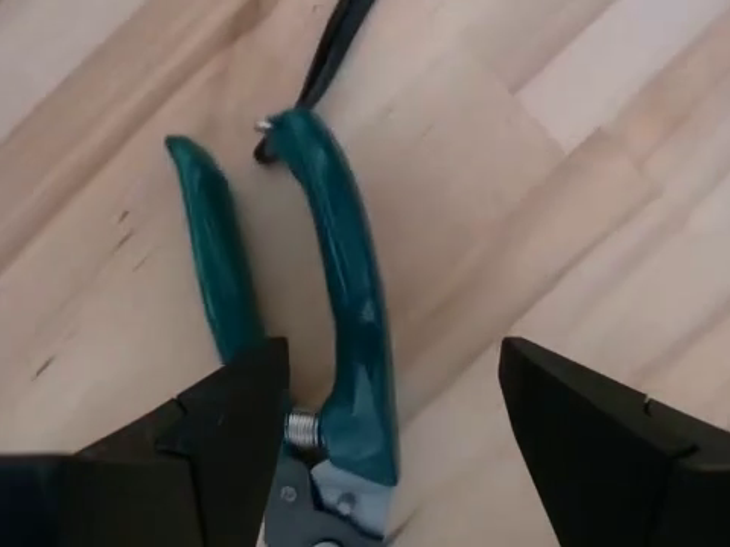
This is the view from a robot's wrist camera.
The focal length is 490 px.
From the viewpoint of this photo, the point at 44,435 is 13.9 centimetres away.
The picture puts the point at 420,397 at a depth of 14.3 centimetres.
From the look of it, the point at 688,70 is 14.0 centimetres from the camera.
